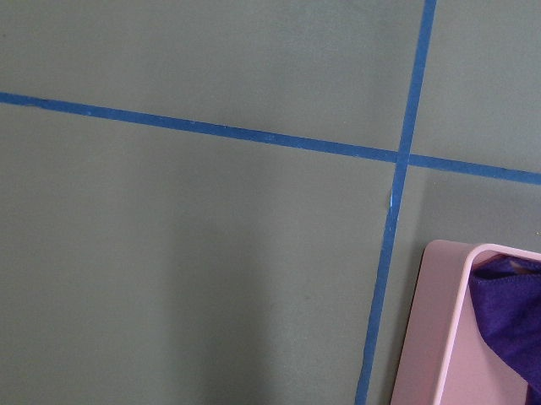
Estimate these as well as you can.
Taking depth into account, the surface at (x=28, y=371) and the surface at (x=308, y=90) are 14.9 in apart.
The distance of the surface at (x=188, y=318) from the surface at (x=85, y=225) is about 5.1 in.
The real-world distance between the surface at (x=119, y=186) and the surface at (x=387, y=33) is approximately 11.1 in.
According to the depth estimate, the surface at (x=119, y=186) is 14.4 in from the camera.
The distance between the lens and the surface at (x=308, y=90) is 13.9 in.
